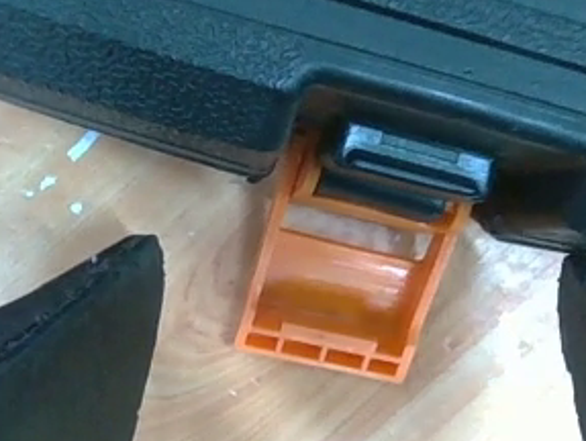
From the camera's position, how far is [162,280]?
0.506 feet

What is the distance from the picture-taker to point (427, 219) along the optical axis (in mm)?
146

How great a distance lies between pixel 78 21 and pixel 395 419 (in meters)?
0.11

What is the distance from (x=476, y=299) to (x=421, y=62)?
0.09 m

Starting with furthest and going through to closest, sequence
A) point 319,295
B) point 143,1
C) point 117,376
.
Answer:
1. point 319,295
2. point 117,376
3. point 143,1

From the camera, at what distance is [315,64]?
0.336 ft

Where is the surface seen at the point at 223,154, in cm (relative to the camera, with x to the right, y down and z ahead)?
(-1.0, -0.9, 11.3)

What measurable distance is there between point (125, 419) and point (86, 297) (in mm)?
28

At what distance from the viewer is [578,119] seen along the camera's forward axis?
106 mm

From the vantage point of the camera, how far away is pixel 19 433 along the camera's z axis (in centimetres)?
9.4

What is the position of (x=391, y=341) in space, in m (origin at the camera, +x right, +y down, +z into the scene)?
(0.020, 0.025, 0.166)

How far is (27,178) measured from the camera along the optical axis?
0.17 meters

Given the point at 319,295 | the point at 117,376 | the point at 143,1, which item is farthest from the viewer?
the point at 319,295

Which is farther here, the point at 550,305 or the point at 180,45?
the point at 550,305

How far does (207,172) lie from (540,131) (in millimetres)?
81

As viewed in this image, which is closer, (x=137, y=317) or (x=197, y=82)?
(x=197, y=82)

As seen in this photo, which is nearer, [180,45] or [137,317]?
[180,45]

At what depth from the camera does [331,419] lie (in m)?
0.17

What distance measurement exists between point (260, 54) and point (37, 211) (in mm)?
82

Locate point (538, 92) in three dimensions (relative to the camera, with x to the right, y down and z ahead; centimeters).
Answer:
(3.3, -1.7, 10.5)

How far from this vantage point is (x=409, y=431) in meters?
0.18

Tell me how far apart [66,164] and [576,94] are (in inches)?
4.09

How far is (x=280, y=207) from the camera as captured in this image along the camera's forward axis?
154 mm
